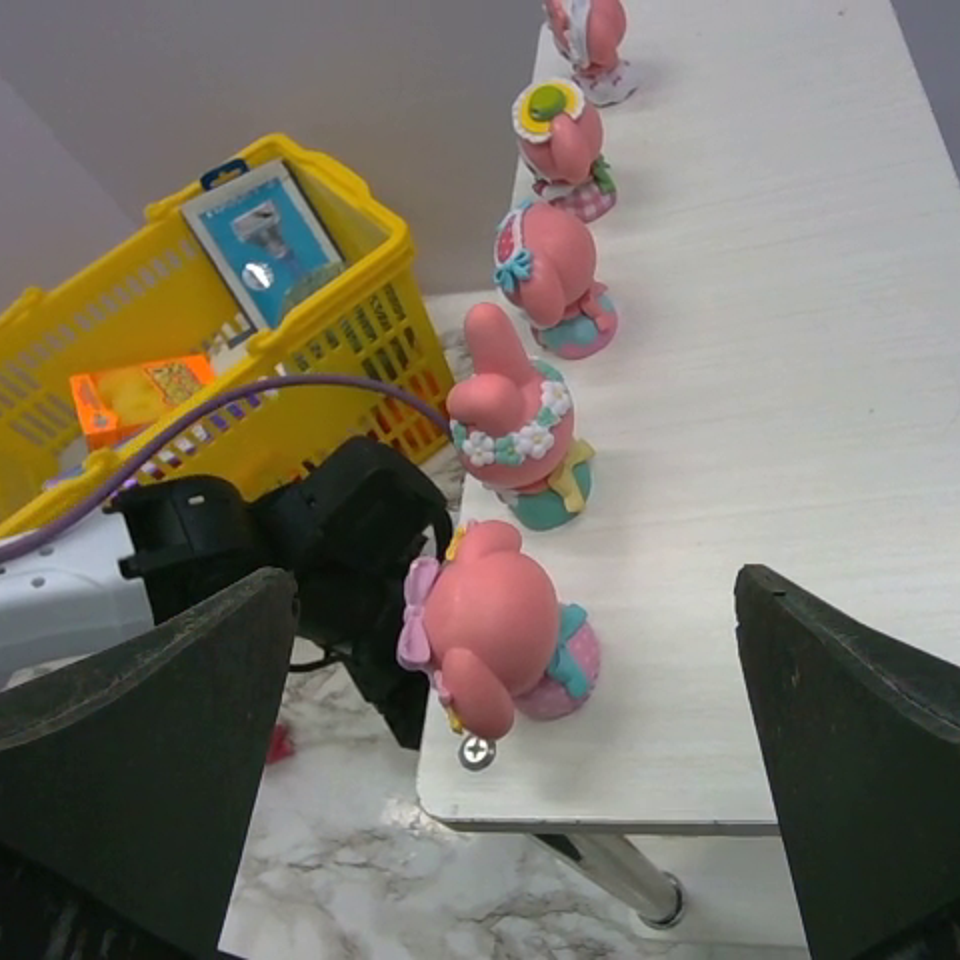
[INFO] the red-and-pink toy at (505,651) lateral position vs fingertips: left 0.4 centimeters
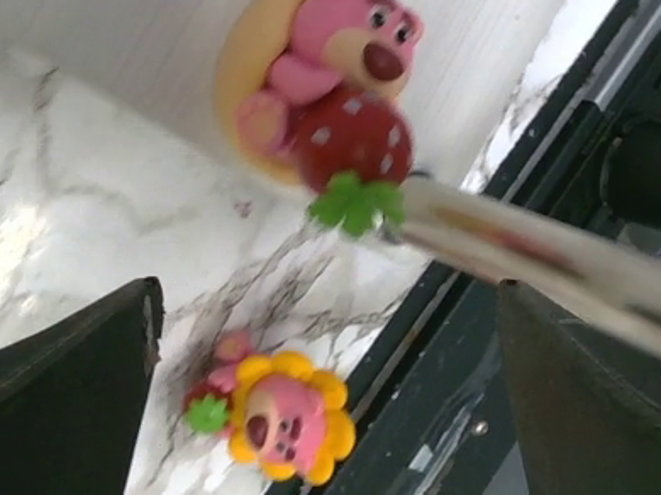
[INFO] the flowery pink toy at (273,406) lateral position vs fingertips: left 2.5 centimeters
